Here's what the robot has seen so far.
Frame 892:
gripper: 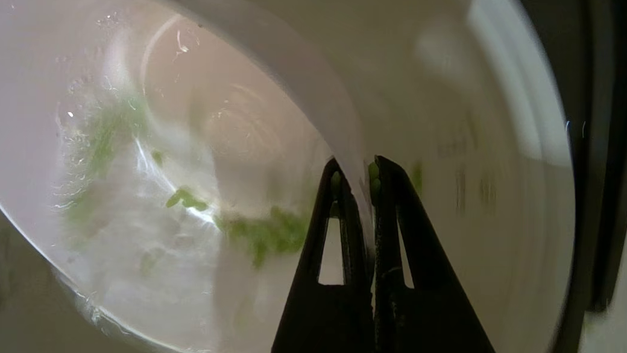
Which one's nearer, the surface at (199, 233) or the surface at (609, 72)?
surface at (199, 233)
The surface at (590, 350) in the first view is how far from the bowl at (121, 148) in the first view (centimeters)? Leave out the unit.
32.7
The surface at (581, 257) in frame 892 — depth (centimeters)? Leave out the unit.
26.6
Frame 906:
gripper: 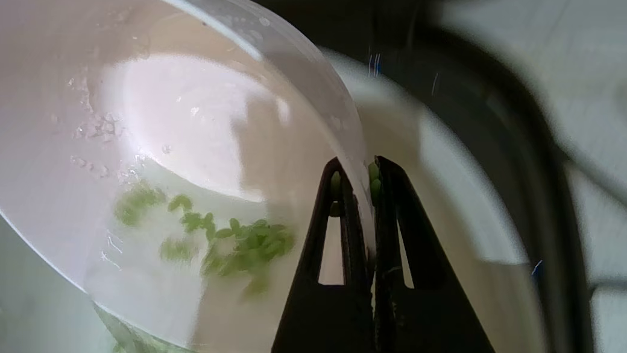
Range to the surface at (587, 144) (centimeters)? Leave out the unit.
31.8
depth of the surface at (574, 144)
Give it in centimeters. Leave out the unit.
32.0
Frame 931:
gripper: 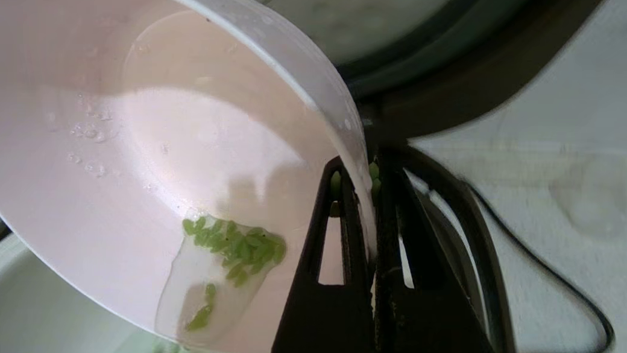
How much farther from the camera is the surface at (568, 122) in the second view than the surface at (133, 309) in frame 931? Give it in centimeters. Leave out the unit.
15.0
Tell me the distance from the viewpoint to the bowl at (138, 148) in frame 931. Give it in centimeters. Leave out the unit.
18.6
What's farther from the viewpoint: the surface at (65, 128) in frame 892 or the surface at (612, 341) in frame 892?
surface at (612, 341) in frame 892
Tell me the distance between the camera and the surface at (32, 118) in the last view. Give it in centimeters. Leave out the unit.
16.1
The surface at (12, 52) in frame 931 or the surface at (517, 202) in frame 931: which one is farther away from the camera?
surface at (517, 202) in frame 931
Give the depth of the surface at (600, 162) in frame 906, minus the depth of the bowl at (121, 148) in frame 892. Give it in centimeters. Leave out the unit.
13.5
